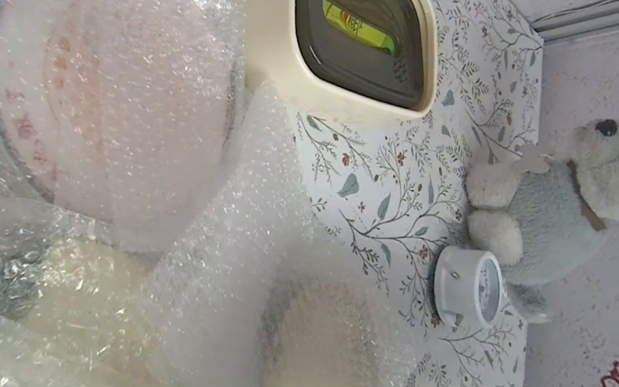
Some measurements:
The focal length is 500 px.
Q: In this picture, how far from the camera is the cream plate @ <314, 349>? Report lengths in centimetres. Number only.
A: 44.3
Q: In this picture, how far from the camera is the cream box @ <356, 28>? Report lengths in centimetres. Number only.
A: 42.6
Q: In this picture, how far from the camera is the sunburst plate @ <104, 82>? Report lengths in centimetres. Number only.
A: 28.9
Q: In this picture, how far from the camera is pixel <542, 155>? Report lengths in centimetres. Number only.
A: 62.6
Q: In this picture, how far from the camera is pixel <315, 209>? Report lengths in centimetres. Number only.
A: 45.7
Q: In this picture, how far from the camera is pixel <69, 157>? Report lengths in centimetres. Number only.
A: 27.5
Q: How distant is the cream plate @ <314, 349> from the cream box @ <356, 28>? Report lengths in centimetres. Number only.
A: 25.5
